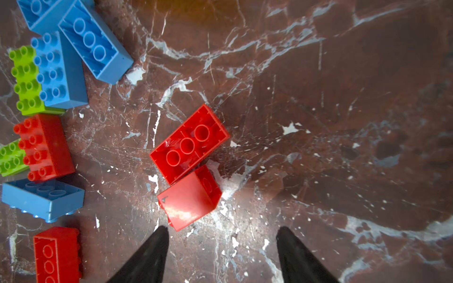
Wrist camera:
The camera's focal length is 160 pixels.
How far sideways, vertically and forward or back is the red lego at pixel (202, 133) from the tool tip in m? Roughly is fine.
left 0.02 meters / up 0.04 meters / forward 0.06 meters

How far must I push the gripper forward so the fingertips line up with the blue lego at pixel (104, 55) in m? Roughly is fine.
0.10 meters

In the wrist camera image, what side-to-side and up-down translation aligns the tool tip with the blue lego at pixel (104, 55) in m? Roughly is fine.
left 0.11 meters / up 0.09 meters

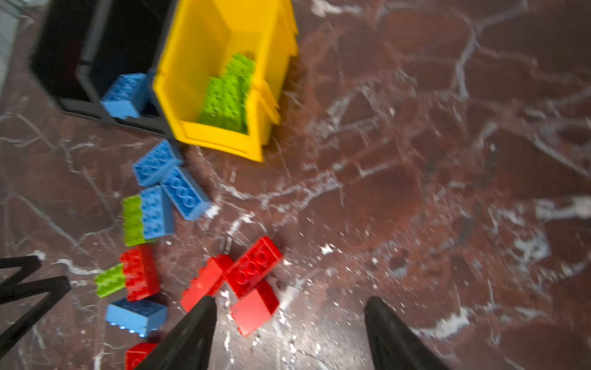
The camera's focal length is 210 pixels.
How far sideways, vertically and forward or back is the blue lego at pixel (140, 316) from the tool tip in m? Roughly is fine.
left 0.18 meters / down 0.16 meters / forward 0.10 meters

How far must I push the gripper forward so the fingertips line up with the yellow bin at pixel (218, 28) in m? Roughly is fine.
0.27 meters

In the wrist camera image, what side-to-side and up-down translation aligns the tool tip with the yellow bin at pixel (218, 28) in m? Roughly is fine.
left 0.10 meters / up 0.14 meters

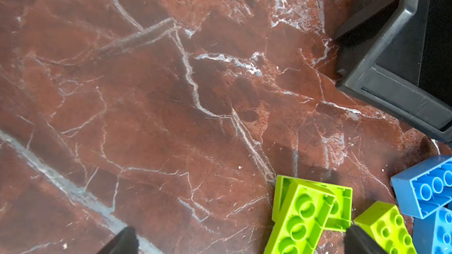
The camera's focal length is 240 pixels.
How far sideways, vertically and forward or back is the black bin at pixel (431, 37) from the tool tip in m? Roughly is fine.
right 0.20 meters / up 0.03 meters / forward 0.20 meters

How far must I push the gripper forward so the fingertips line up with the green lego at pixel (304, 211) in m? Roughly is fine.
0.06 meters

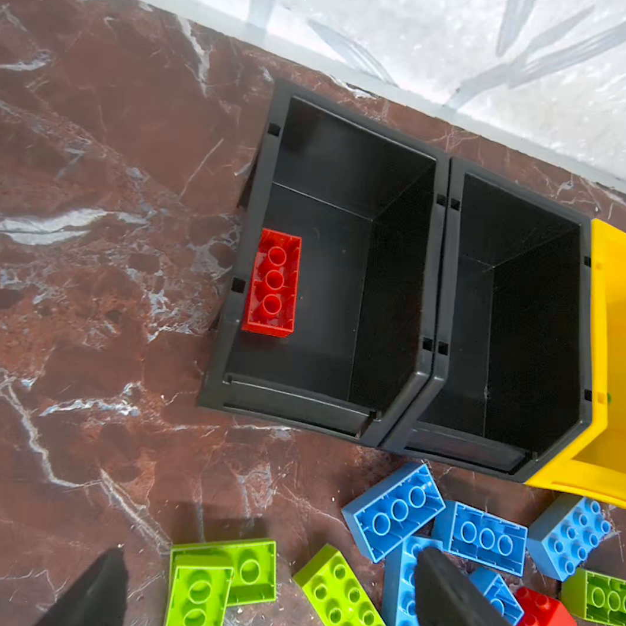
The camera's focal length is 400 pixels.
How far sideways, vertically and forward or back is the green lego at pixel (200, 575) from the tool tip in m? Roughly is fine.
left 0.04 meters / down 0.12 meters / forward 0.08 meters

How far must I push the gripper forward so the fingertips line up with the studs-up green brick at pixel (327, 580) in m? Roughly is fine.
0.10 meters

